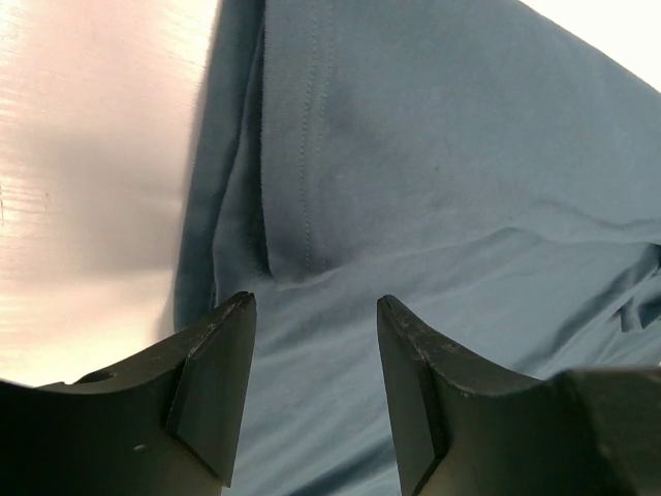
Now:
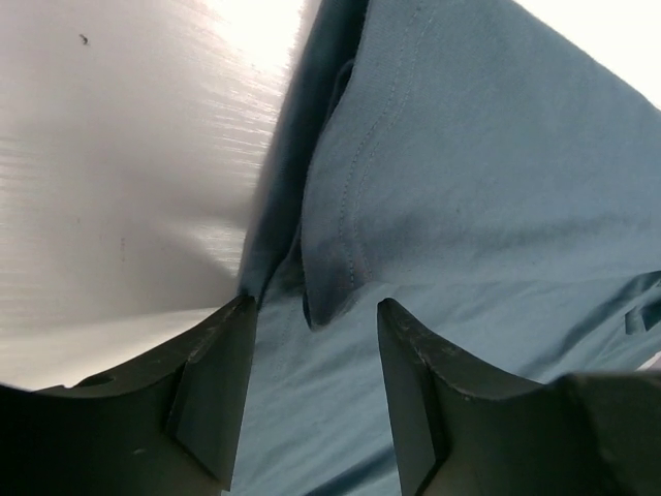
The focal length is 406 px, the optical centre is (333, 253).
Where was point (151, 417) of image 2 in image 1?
on the gripper
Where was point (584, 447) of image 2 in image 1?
on the gripper
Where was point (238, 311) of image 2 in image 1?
on the gripper
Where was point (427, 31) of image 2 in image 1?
out of view
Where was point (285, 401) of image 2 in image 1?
hidden
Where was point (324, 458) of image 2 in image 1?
[301, 451]
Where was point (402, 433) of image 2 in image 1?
on the gripper
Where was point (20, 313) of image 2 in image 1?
out of view
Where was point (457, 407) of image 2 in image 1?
on the gripper
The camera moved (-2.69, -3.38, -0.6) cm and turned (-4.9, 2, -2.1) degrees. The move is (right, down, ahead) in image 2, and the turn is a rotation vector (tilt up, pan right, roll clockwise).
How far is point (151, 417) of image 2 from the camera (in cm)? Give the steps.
Same point in image 1: it moves with the camera, so can't triangulate
Estimated depth ≈ 6.0 cm
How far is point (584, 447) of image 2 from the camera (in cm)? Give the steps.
Same point in image 1: it moves with the camera, so can't triangulate
Estimated depth ≈ 3.2 cm
